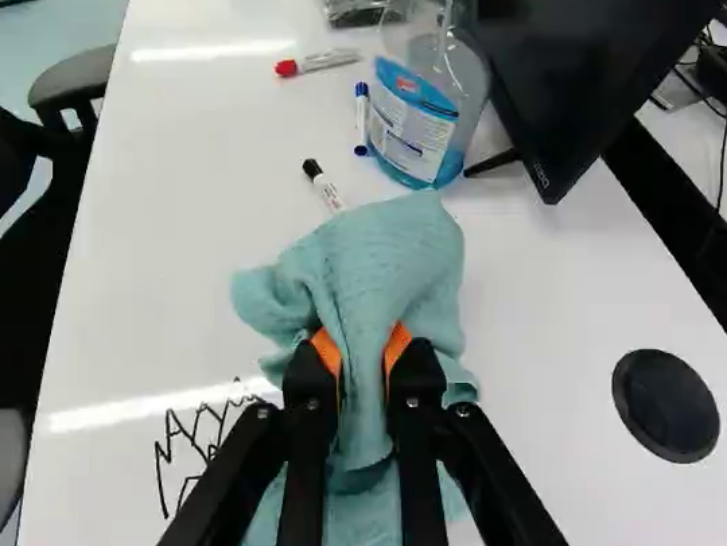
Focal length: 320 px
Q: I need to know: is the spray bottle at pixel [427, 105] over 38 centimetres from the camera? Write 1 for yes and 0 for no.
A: 0
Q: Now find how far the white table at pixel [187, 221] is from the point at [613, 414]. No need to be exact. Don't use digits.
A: forty-three centimetres
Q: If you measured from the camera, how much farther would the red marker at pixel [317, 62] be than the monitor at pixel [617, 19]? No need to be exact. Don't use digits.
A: twenty-four centimetres
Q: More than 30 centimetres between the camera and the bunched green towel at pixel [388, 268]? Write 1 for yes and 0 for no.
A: 0
